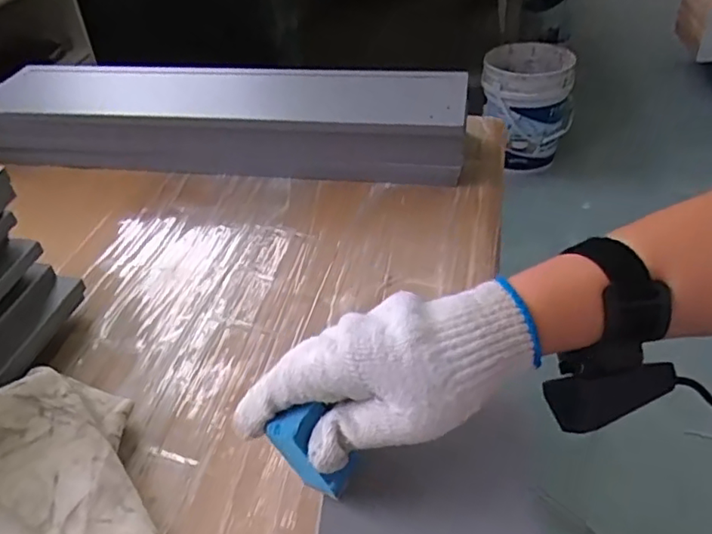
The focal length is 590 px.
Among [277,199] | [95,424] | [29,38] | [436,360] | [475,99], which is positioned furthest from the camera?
[475,99]

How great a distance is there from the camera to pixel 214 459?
384mm

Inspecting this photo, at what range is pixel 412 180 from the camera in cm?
64.2

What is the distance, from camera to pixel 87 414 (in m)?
0.376

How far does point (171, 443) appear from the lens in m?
0.402

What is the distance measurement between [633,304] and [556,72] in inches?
82.76

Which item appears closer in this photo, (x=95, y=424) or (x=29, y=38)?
(x=95, y=424)

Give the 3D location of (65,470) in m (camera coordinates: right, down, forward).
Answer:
(-0.174, 0.122, 0.350)

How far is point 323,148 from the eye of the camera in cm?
63.3

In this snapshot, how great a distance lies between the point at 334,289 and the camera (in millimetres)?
510

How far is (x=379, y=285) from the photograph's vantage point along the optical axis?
51.5cm

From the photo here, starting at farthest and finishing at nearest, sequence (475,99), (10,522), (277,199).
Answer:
(475,99) → (277,199) → (10,522)

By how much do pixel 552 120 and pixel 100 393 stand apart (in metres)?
2.187

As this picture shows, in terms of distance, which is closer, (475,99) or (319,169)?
(319,169)

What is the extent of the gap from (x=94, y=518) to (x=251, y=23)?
1.566 metres

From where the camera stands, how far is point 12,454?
1.163 ft

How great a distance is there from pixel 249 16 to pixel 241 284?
4.366ft

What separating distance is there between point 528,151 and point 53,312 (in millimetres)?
2115

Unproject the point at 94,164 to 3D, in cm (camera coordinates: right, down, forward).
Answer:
(-31.7, -12.5, 71.5)

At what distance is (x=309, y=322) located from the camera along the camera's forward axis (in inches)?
19.23

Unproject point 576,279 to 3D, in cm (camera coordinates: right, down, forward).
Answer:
(11.4, 0.6, 30.8)

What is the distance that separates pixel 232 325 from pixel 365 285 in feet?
0.389

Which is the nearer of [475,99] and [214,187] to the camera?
[214,187]
